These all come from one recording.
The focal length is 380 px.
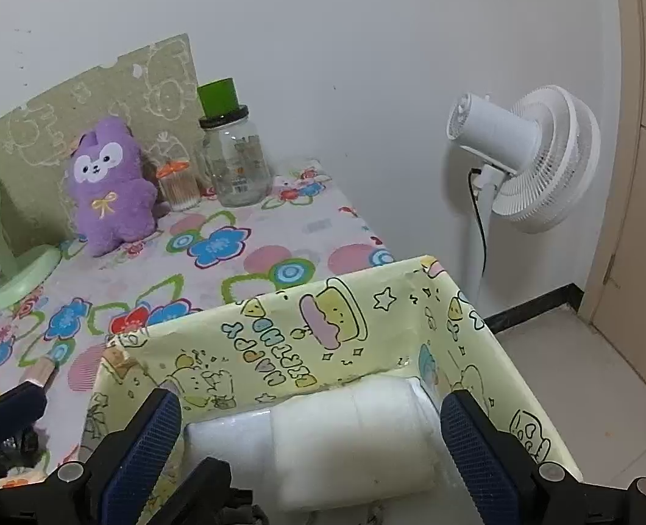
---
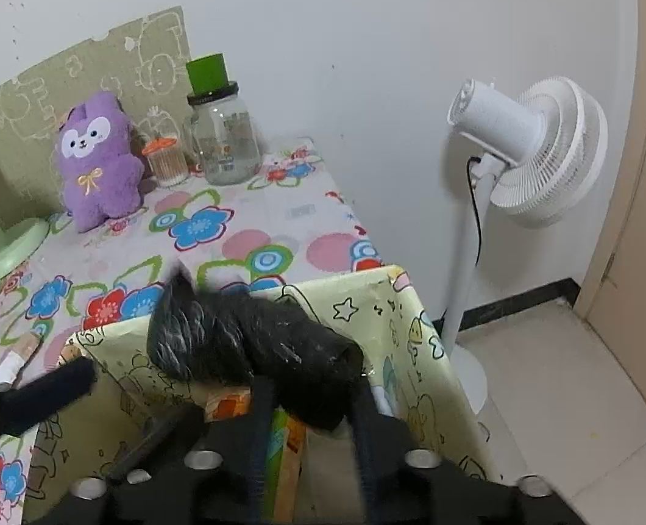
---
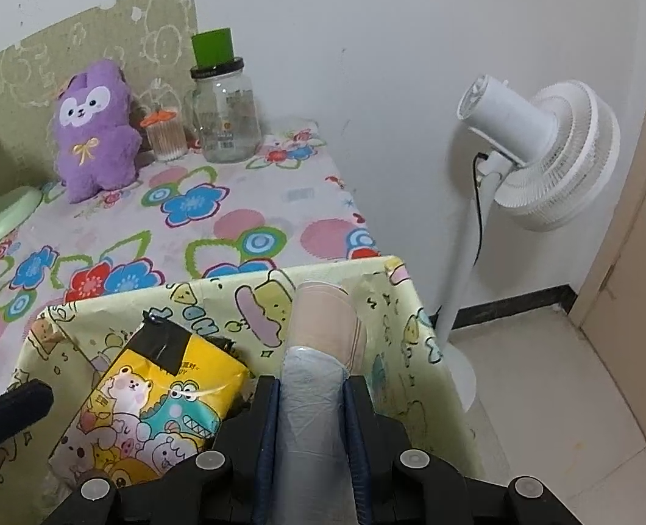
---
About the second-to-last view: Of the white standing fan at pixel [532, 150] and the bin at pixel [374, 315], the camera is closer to the bin.
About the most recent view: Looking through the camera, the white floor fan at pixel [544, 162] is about 51 centimetres away.
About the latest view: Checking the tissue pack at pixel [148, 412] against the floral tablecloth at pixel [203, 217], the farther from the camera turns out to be the floral tablecloth.
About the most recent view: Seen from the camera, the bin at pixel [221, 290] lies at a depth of 17 centimetres.
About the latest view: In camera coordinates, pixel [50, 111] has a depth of 50 centimetres.
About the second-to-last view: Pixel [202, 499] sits 6 centimetres from the camera.
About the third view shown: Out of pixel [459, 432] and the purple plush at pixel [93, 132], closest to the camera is pixel [459, 432].
